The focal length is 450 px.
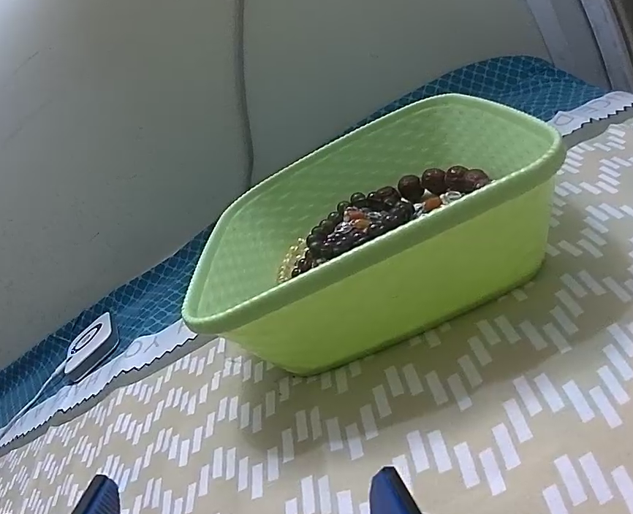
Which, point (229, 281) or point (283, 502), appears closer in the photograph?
point (283, 502)

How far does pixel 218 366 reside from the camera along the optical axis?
238 millimetres

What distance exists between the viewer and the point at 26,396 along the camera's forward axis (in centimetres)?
39.6

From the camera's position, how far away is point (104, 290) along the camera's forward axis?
461 mm

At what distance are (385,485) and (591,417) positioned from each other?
0.069 metres

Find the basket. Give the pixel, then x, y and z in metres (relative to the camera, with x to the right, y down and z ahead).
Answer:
(415, 293), at (0.036, 0.012, 0.162)

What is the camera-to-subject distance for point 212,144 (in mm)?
429

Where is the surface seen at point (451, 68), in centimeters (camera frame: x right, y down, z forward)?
(14.6, -20.6, 43.5)

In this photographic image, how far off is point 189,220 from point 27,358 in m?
0.273

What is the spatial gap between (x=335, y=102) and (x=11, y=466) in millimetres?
445

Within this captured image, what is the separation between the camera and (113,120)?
0.399m

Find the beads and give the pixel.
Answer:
[386, 213]

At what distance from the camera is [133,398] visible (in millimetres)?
258

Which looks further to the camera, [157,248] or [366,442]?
[157,248]

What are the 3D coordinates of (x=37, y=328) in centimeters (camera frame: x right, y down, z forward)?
(-33.2, 7.3, 45.9)

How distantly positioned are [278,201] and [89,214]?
243 mm

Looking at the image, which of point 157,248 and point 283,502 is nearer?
point 283,502

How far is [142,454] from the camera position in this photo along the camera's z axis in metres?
0.202

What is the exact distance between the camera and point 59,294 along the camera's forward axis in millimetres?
451
